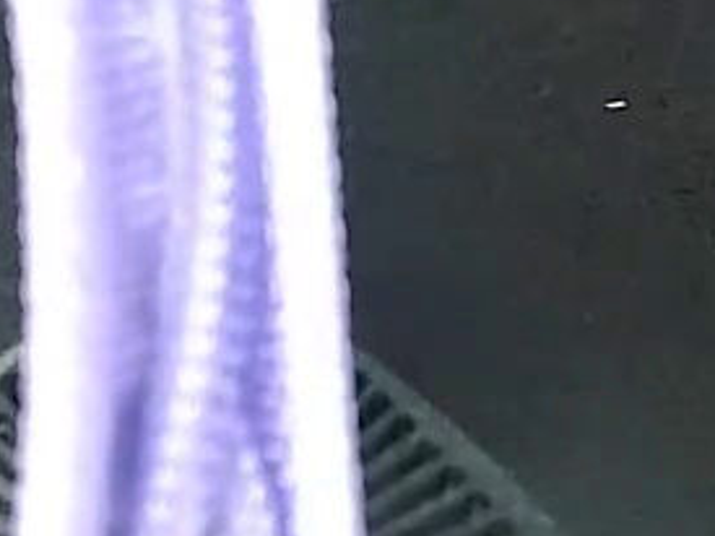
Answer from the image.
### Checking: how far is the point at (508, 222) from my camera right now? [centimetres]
26.4

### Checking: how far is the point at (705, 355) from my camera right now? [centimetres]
27.3

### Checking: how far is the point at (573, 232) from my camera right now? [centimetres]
26.6

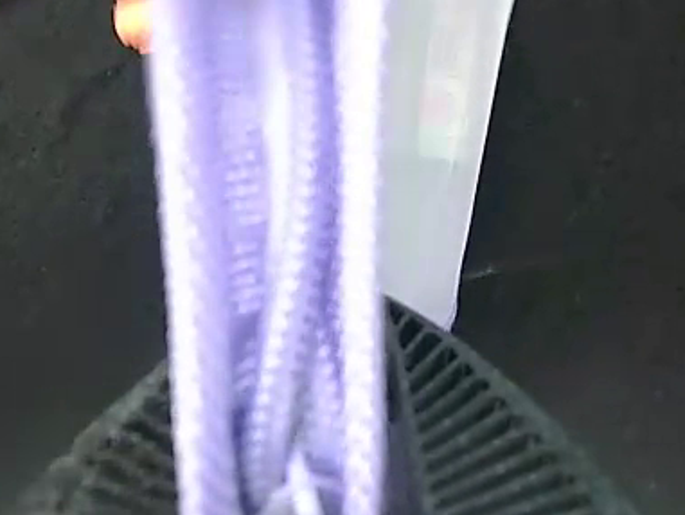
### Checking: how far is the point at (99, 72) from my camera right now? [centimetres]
26.3

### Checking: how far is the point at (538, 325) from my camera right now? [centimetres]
27.5

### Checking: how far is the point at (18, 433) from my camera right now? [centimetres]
28.1

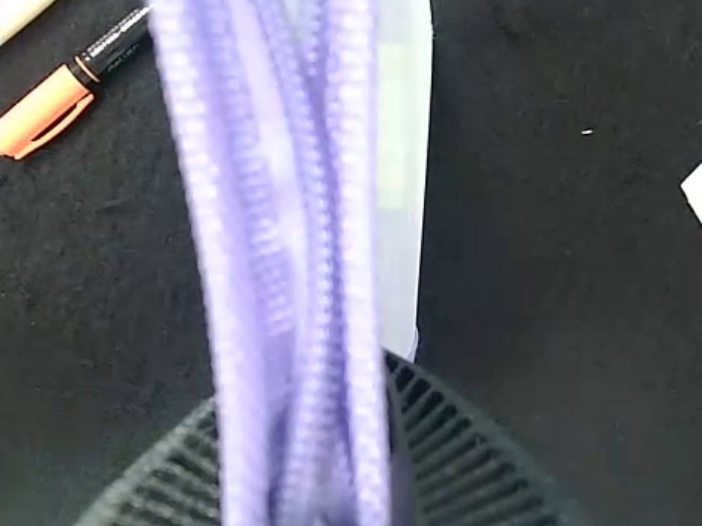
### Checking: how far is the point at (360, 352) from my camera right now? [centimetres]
10.5

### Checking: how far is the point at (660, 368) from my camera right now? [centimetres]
27.2

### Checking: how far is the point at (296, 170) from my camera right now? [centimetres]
10.5

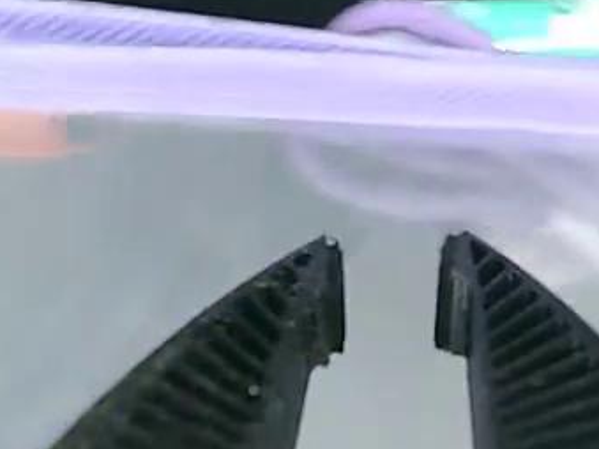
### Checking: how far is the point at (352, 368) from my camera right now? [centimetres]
18.5

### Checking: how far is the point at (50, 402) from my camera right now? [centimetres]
19.7

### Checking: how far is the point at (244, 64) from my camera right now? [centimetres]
14.4

